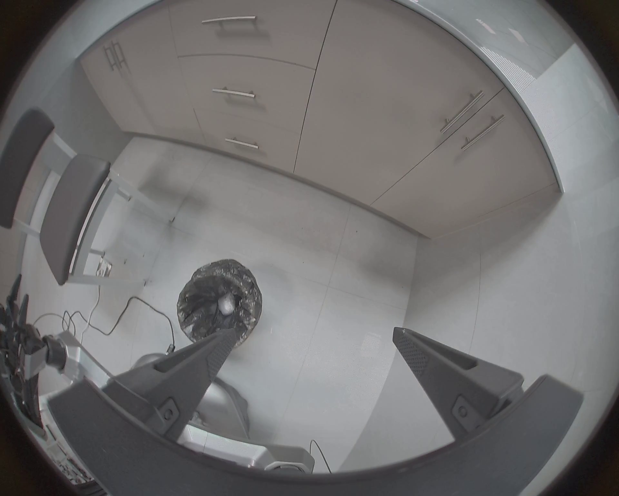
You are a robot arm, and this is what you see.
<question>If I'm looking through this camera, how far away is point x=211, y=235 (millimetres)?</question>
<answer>Measured from the camera, point x=211, y=235 is 684 millimetres away.</answer>
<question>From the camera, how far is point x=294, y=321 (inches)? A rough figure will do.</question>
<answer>The range from the camera to point x=294, y=321 is 27 inches.</answer>
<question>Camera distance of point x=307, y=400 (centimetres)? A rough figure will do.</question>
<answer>The z-distance from the camera to point x=307, y=400 is 61 centimetres.</answer>
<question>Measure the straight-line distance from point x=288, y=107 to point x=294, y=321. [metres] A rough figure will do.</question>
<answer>The estimated distance from point x=294, y=321 to point x=288, y=107 is 0.78 metres.</answer>
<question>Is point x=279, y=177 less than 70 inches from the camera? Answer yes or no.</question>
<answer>Yes</answer>
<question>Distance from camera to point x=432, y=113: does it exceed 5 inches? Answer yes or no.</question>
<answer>Yes</answer>
